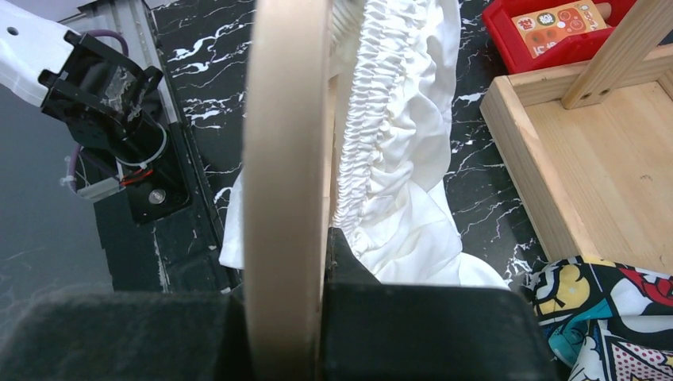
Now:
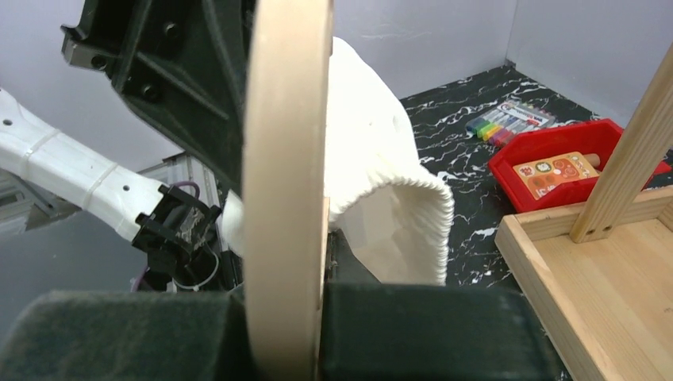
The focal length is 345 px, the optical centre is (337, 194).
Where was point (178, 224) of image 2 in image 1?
[102, 87]
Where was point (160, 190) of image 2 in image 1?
[67, 38]
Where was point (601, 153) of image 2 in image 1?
[614, 3]
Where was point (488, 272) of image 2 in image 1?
[469, 142]
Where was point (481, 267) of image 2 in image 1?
[462, 136]
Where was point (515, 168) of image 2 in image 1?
[514, 20]
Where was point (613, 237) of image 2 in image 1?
[607, 103]
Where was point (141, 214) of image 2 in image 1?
[46, 71]
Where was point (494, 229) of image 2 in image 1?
[481, 94]
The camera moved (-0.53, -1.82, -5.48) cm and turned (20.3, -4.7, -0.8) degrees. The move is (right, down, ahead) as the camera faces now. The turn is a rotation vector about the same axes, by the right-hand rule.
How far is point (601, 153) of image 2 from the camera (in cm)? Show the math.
In image 1: (614, 3)
Lens distortion: small
With the camera's turn undone = (614, 3) rotated by (-20.3, 4.7, 0.8) degrees = (628, 138)
Shift in x = 628 - 601 = 27 px
Pixels from centre = 628 - 337 = 291 px
Depth = (focal length * move right - pixels from centre * move ahead) / shift = (345 * (-0.53) - 291 * (-5.48)) / 27 = (-182.85 - (-1594.68)) / 27 = 1411.83 / 27 = 52.3 cm
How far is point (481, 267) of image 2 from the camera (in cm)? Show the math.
In image 1: (462, 136)
Lens distortion: small
With the camera's turn undone = (462, 136) rotated by (-20.3, 4.7, 0.8) degrees = (496, 262)
Shift in x = 496 - 481 = 15 px
Pixels from centre = 496 - 337 = 159 px
Depth = (focal length * move right - pixels from centre * move ahead) / shift = (345 * (-0.53) - 159 * (-5.48)) / 15 = (-182.85 - (-871.32)) / 15 = 688.47 / 15 = 45.9 cm
